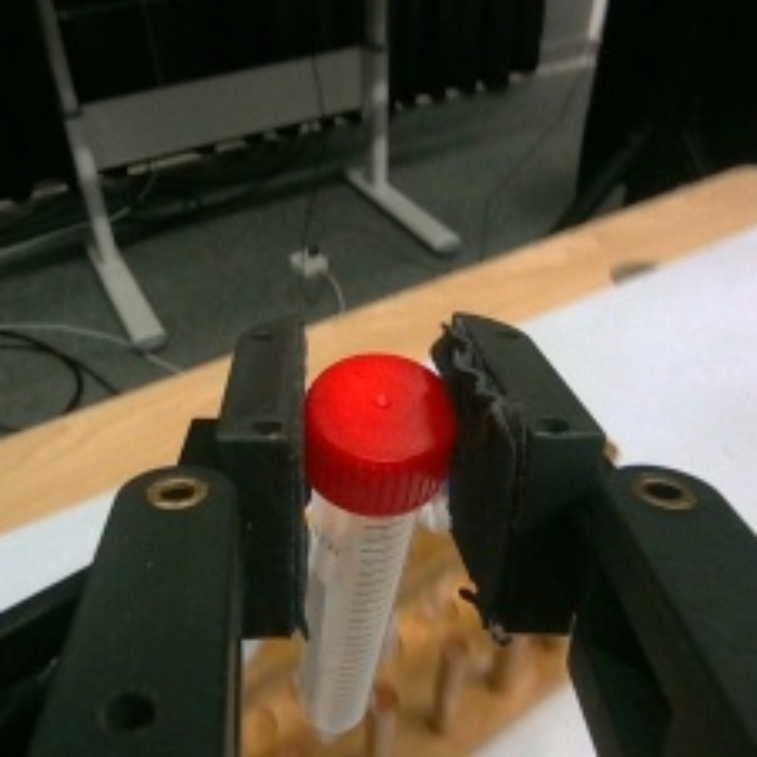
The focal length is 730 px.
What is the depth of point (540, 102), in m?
2.440
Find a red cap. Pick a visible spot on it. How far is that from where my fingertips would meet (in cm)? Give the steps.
Where the fingertips would meet: pixel (374, 398), depth ≈ 11.2 cm
Red cap: pixel (380, 420), depth ≈ 9.2 cm
Forward = object depth - fingertip depth = 9.2 - 11.2 = -2.0 cm
Right of the fingertips ≈ -0.1 cm
Down from the fingertips ≈ 0.2 cm
Straight-line distance = sqrt(forward^2 + right^2 + down^2) = sqrt((-2.0)^2 + (-0.1)^2 + 0.2^2) = 2.0 cm
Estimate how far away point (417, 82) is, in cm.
234.9
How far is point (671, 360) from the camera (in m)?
0.452
